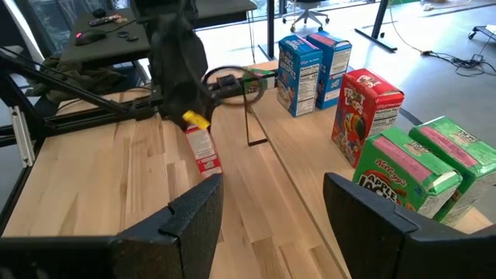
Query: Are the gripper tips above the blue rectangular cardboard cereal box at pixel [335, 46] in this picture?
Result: no
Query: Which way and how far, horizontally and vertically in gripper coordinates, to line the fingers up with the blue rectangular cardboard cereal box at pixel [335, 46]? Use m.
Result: 0.120 m right, 0.054 m up
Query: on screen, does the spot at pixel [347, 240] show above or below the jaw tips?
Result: below
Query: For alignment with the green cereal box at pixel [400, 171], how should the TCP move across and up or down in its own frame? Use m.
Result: 0.120 m right, 0.048 m down
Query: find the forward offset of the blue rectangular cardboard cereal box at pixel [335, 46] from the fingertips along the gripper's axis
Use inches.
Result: roughly 12.9 in
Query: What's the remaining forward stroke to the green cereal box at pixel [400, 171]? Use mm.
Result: roughly 101 mm
